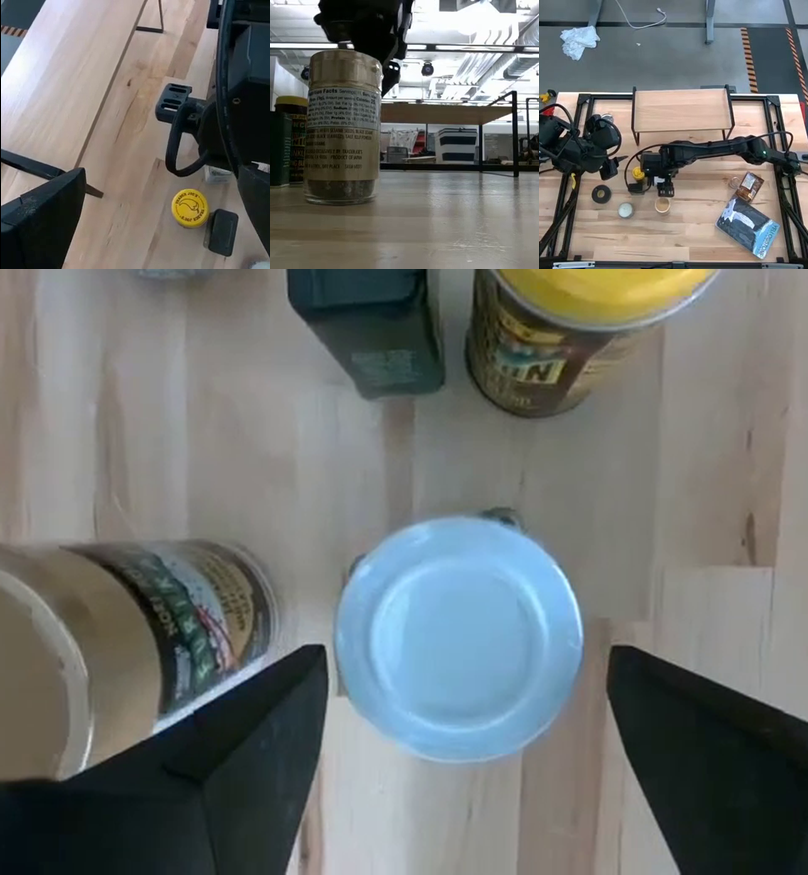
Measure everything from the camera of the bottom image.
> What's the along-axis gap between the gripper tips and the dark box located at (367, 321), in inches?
about 1.6 in
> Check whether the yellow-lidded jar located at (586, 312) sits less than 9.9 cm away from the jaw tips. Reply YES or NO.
YES
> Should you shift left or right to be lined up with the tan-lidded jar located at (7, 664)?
left
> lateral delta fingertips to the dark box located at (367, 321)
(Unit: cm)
left by 2.3 cm
